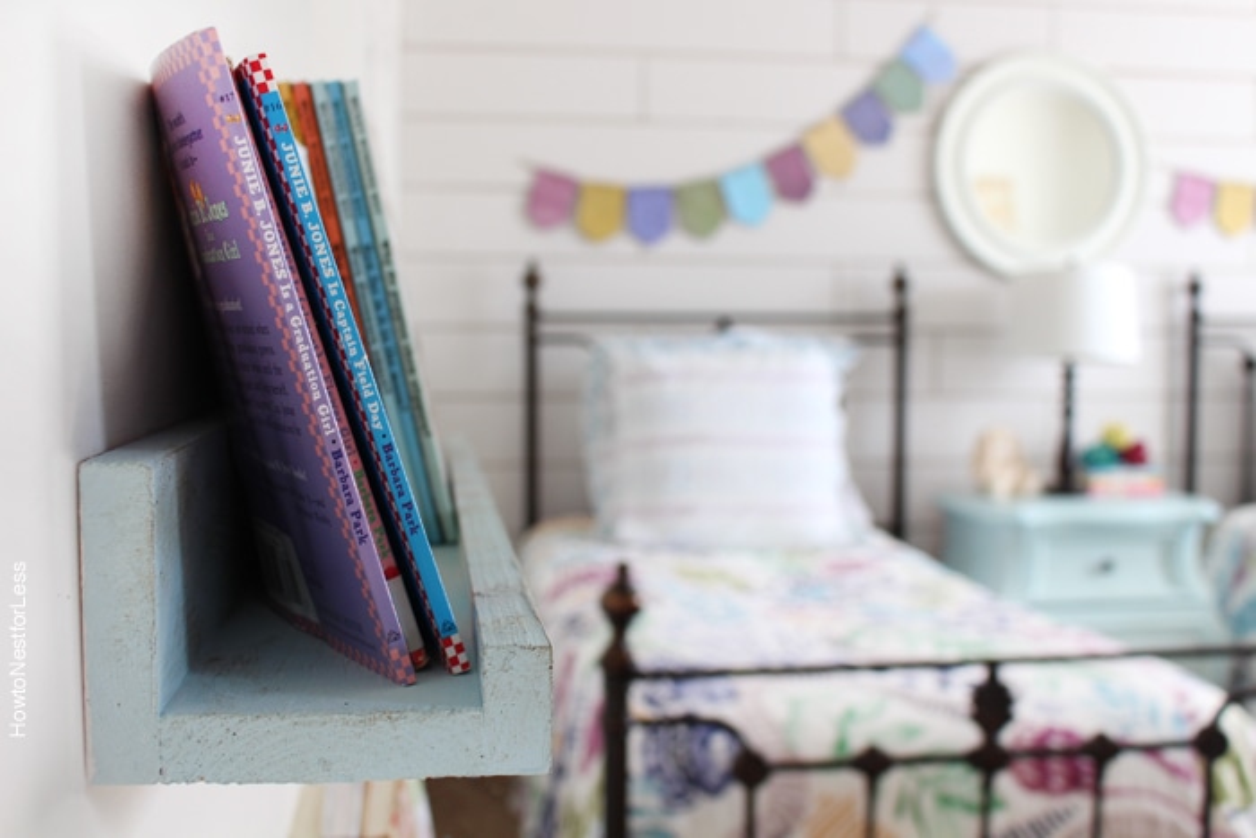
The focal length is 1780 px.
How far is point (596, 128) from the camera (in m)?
4.538
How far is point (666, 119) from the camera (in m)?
4.565
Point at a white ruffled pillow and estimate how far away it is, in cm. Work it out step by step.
Pixel: (722, 440)
Endpoints: (585, 422), (844, 458)
Apparent size = √((844 − 585)² + (458 − 422)²) = 261 px
Real size ≈ 59.0 cm
Depth = focal length × real size / apparent size = 1780 × 59.0 / 261 = 402.4 cm
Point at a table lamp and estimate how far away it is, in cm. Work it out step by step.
Pixel: (1075, 332)
Endpoints: (1057, 492), (1084, 266)
Apparent size = √((1084 − 1057)² + (492 − 266)²) = 228 px
Real size ≈ 54.9 cm
Depth = focal length × real size / apparent size = 1780 × 54.9 / 228 = 428.6 cm
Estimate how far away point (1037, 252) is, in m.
4.727
